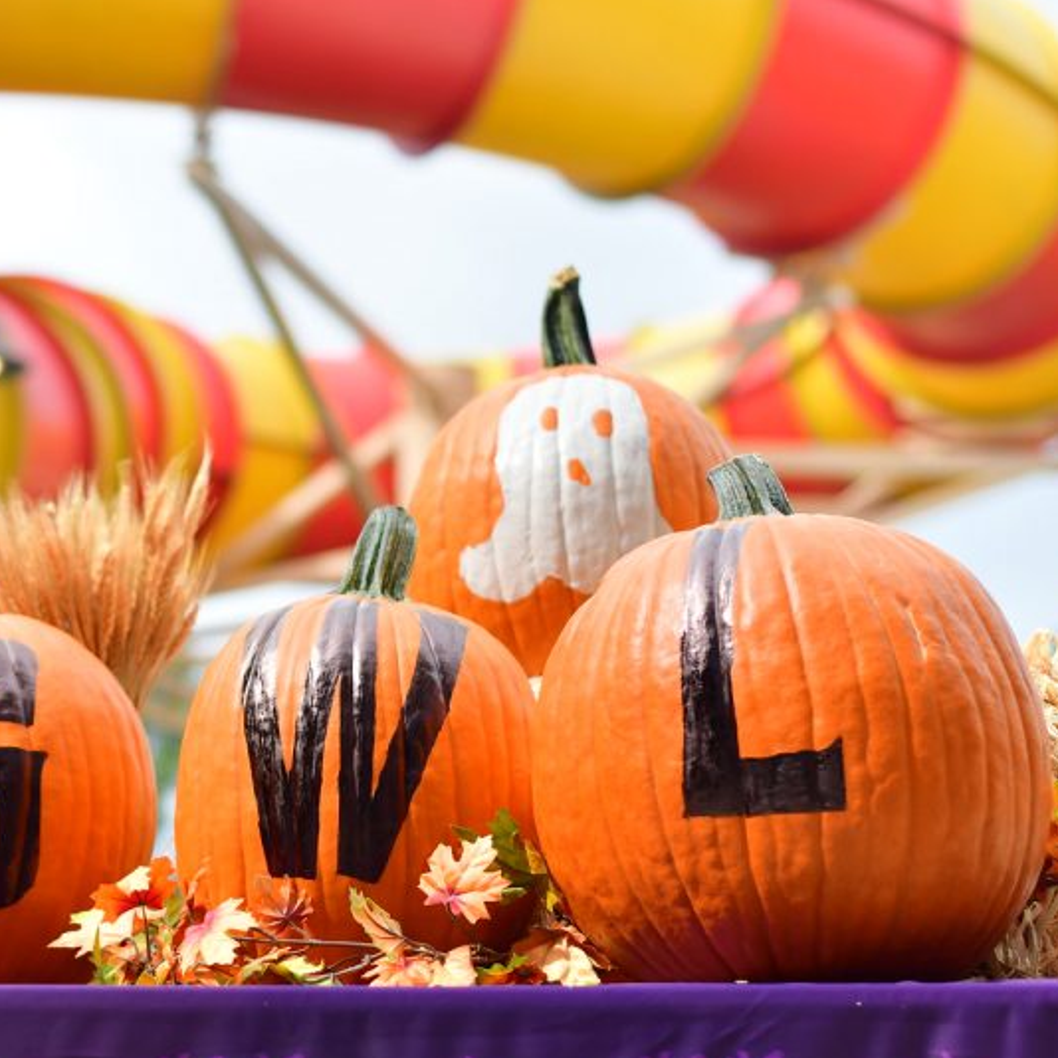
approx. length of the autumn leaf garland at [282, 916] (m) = 0.30
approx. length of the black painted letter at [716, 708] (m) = 0.16
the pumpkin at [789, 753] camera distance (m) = 1.52
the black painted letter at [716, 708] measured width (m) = 0.09
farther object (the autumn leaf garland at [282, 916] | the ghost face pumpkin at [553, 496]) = ghost face pumpkin
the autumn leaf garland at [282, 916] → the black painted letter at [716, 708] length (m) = 0.27
